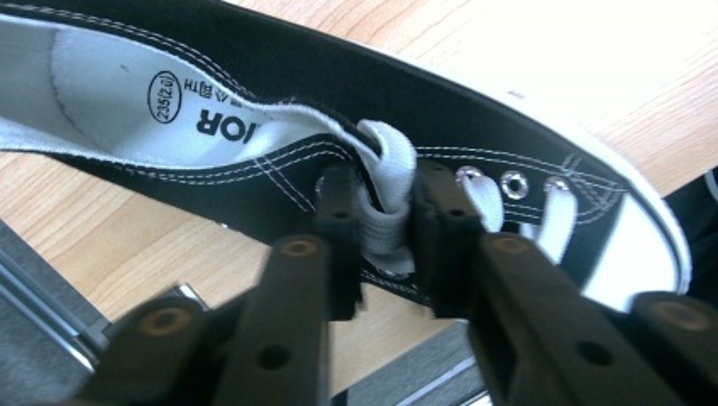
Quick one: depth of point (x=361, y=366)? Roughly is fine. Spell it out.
nineteen centimetres

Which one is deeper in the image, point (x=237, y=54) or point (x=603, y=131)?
point (x=603, y=131)

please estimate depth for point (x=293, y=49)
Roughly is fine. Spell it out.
twelve centimetres

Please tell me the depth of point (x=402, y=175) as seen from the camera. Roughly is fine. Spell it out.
eleven centimetres

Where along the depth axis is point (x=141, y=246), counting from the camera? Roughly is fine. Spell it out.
seventeen centimetres

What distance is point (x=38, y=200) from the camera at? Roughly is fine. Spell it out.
sixteen centimetres

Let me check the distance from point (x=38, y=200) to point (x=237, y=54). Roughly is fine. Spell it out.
twelve centimetres

